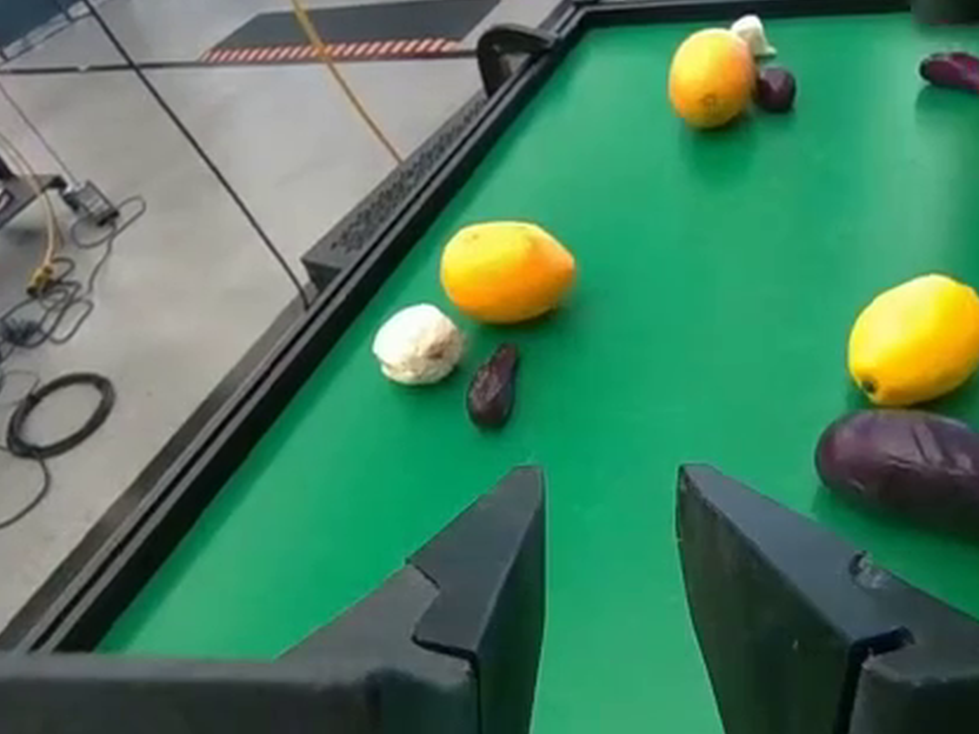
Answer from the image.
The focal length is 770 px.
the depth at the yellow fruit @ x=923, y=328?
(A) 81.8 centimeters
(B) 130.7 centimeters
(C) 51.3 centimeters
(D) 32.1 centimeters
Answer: D
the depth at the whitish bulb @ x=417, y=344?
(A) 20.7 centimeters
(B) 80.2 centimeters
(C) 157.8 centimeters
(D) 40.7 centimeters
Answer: D
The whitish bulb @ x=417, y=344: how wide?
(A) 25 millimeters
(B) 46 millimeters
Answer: B
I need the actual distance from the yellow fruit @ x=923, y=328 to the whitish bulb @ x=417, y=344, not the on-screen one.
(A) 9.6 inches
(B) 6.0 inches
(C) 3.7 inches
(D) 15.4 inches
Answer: A
